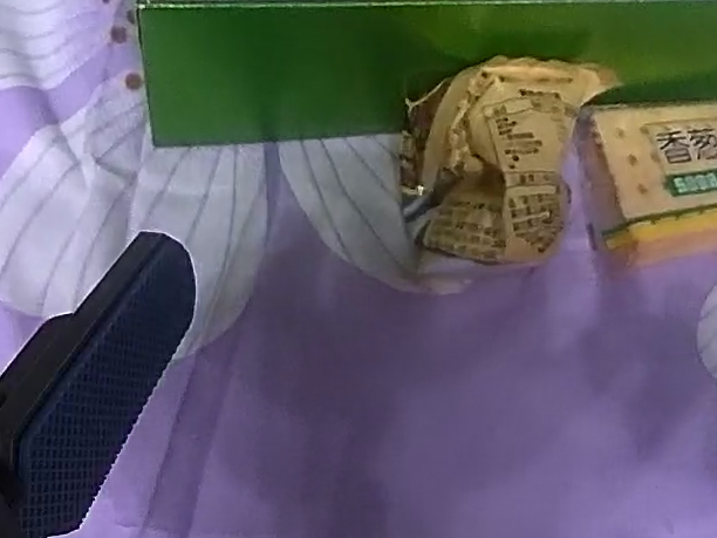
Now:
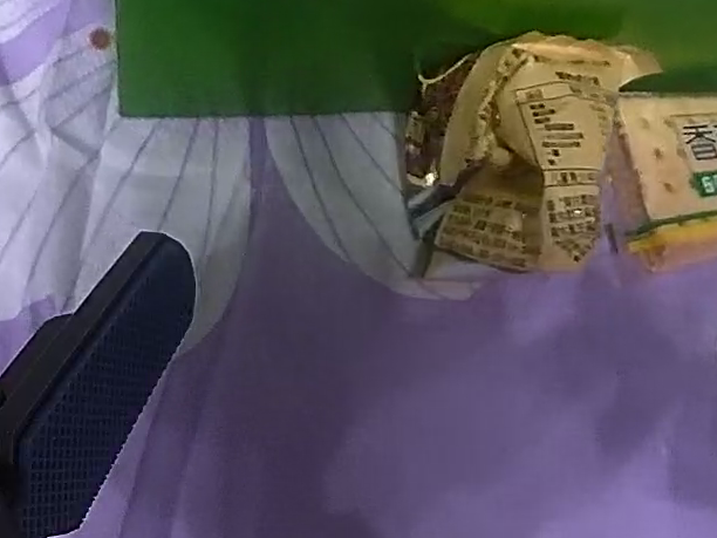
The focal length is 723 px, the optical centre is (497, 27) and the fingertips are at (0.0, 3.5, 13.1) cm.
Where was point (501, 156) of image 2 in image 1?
[474, 165]
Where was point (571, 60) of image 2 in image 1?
[534, 79]
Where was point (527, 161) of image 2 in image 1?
[496, 167]
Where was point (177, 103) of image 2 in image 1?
[202, 133]
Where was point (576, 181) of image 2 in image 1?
[534, 181]
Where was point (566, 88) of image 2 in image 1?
[527, 103]
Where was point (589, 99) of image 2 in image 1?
[550, 111]
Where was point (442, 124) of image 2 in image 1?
[423, 140]
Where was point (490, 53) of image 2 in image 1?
[462, 76]
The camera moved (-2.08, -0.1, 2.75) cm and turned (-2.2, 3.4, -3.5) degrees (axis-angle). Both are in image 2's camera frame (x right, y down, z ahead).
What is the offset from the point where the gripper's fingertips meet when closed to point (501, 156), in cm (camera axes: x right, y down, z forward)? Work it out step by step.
In image 1: (474, 165)
Lens distortion: small
With the camera's turn undone = (474, 165) rotated by (2.2, -3.4, 3.5) degrees = (424, 134)
Parallax in x = 424 - 501 = -77 px
Pixels from centre = 424 - 497 = -73 px
Depth = (focal length * move right - pixels from centre * move ahead) / parallax = (723 * (-2.08) - (-73) * 2.75) / (-77) = (-1503.84 - (-200.75)) / (-77) = -1303.09 / (-77) = 16.9 cm
Right of the camera = (x - centre x) * depth / focal length = (501 - 497) * 16.9 / 723 = 0.1 cm
Down from the camera = (y - centre y) * depth / focal length = (156 - 27) * 16.9 / 723 = 3.0 cm
Offset = (right, down, depth) - fingertips = (0.1, 3.0, 16.9) - (0.0, 3.5, 13.1) = (0.1, -0.5, 3.8) cm
Between the fingers? no
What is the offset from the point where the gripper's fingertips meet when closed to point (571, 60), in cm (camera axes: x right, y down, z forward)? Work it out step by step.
In image 1: (534, 79)
Lens distortion: small
With the camera's turn undone = (534, 79) rotated by (2.2, -3.4, 3.5) degrees = (489, 52)
Parallax in x = 489 - 571 = -82 px
Pixels from centre = 489 - 497 = -8 px
Depth = (focal length * move right - pixels from centre * move ahead) / parallax = (723 * (-2.08) - (-8) * 2.75) / (-82) = (-1503.84 - (-22)) / (-82) = -1481.84 / (-82) = 18.1 cm
Right of the camera = (x - centre x) * depth / focal length = (571 - 497) * 18.1 / 723 = 1.9 cm
Down from the camera = (y - centre y) * depth / focal length = (60 - 27) * 18.1 / 723 = 0.8 cm
Offset = (right, down, depth) - fingertips = (1.9, 0.8, 18.1) - (0.0, 3.5, 13.1) = (1.9, -2.7, 5.0) cm
Between the fingers? no
